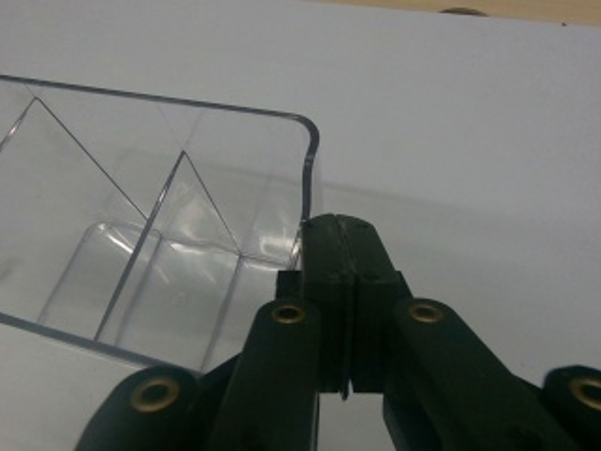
the surface at (x=502, y=213) range from camera = 194 mm
depth of the surface at (x=12, y=57) = 284 mm
the surface at (x=102, y=23) depth from viewpoint = 291 mm
the surface at (x=380, y=61) camera distance = 247 mm
the surface at (x=586, y=344) camera distance = 164 mm
the surface at (x=181, y=215) depth from viewpoint = 209 mm
the surface at (x=395, y=160) distance to camera = 213 mm
